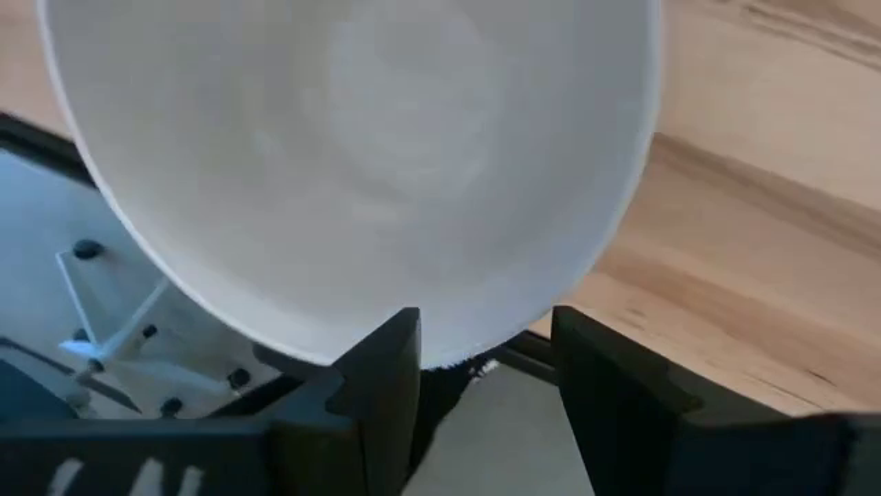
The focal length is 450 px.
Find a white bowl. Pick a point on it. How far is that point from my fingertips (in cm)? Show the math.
Where the fingertips would meet: pixel (491, 326), depth: about 10.9 cm
White bowl: pixel (359, 166), depth: about 18.3 cm
Forward = object depth - fingertip depth = 18.3 - 10.9 = 7.4 cm
Right of the fingertips: about -4.6 cm
Down from the fingertips: about -5.3 cm
Straight-line distance = sqrt(forward^2 + right^2 + down^2) = sqrt(7.4^2 + (-4.6)^2 + (-5.3)^2) = 10.2 cm
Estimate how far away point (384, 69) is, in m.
0.170
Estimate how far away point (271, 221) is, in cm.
16.0
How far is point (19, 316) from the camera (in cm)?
174.5
